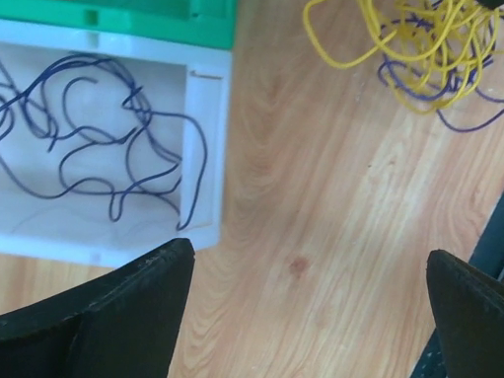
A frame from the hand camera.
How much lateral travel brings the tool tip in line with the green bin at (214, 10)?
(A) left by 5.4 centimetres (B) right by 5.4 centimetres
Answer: A
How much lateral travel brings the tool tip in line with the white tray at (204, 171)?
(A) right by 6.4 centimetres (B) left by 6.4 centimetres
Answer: B
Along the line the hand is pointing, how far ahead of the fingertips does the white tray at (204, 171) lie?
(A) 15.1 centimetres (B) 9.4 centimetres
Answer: B
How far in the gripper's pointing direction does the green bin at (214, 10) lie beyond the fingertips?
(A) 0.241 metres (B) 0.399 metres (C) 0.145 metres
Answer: C
